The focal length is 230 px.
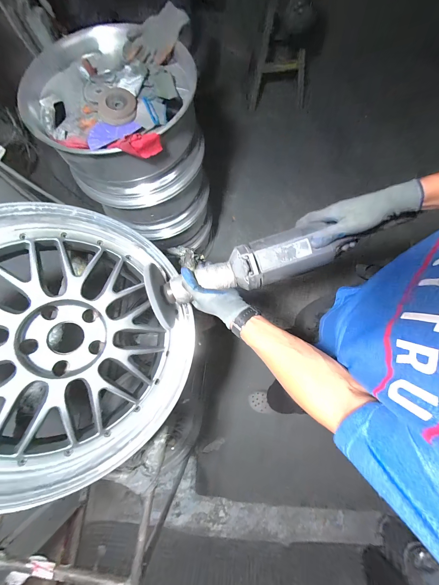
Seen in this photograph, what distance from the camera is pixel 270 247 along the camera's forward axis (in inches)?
16.96

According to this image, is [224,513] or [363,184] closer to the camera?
[224,513]

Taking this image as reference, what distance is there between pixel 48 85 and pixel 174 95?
36.9 centimetres

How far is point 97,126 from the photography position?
576 mm

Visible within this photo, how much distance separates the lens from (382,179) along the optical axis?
5.852 feet

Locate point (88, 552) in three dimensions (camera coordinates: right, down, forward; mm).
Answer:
(-542, 1076, 954)

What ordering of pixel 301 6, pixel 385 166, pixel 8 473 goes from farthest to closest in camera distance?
1. pixel 385 166
2. pixel 301 6
3. pixel 8 473

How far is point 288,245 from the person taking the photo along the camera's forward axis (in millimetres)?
431

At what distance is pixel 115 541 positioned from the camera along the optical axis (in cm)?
101.5

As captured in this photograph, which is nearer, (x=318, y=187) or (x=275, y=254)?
(x=275, y=254)

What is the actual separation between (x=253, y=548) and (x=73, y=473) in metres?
1.32

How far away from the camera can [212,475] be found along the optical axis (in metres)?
1.09

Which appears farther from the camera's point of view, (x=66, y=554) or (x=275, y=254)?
(x=66, y=554)

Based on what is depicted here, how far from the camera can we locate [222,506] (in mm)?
1060

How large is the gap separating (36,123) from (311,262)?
2.655 feet

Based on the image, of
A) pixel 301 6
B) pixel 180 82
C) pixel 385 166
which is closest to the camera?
pixel 180 82

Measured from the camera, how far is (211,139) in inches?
62.20

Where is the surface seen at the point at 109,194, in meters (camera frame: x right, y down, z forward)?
(-0.367, -0.327, 0.751)

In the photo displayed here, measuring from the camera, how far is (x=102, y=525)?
3.438 ft

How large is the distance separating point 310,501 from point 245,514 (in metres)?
0.31

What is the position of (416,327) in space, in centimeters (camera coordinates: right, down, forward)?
(19.0, 3.3, 21.5)

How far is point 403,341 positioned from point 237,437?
3.799ft

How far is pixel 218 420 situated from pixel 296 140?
6.400 ft
